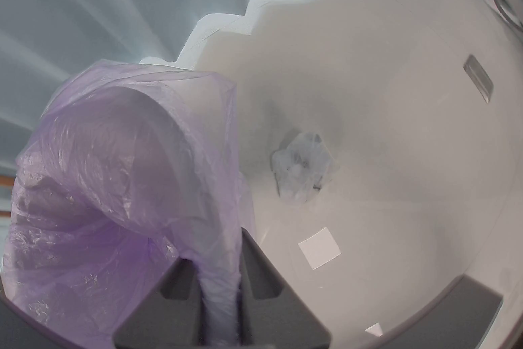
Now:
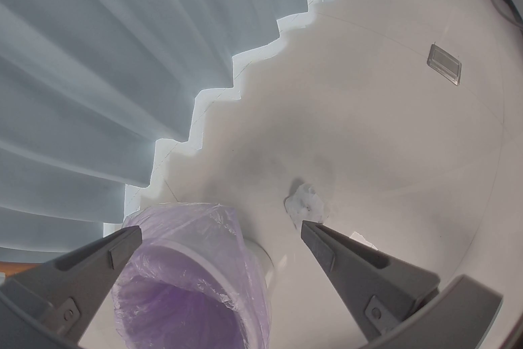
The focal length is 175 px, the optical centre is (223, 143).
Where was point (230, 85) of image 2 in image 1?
[242, 13]
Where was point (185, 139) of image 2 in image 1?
[173, 59]
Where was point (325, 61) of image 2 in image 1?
[358, 20]
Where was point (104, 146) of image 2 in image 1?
[79, 44]
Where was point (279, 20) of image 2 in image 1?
out of view
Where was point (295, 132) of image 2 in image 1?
[306, 81]
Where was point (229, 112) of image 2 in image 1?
[233, 44]
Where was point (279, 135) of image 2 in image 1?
[286, 79]
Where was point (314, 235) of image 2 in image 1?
on the gripper
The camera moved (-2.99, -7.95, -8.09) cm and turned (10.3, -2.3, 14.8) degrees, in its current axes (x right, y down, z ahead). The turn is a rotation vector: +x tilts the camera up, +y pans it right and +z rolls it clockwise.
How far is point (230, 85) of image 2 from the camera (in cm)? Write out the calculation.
Same point in image 1: (242, 13)
Lens distortion: too large to triangulate
Depth by eye ~ 50.2 cm
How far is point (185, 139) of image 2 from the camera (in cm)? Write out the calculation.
Same point in image 1: (173, 59)
Lens distortion: too large to triangulate
Depth by eye ~ 49.8 cm
